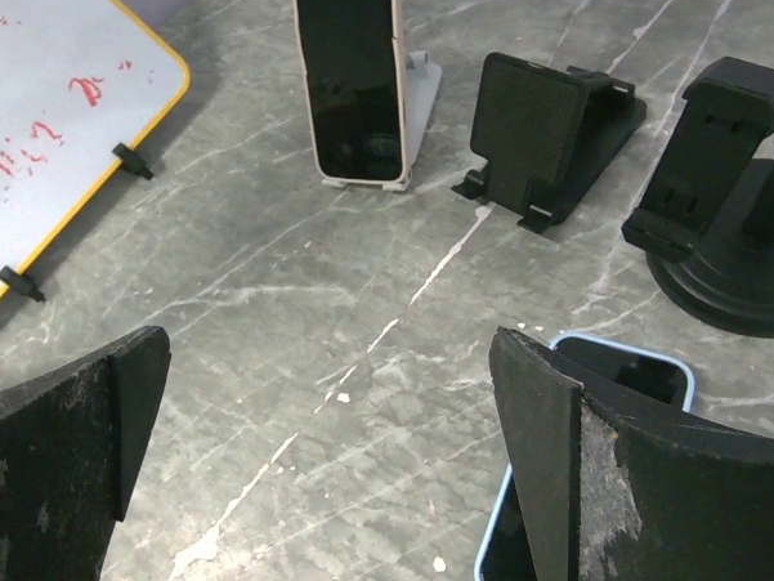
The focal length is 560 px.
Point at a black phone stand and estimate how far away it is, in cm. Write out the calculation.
Location: (558, 119)
Edges: (530, 229), (570, 67)
Span in the image = √((570 − 530)² + (229 − 67)²) = 167 px
True span ≈ 10.3 cm
Depth = focal length × true span ÷ span in the image = 560 × 10.3 ÷ 167 = 34.5 cm
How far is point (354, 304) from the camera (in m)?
0.40
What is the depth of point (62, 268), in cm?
52.1
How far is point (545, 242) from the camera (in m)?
0.37
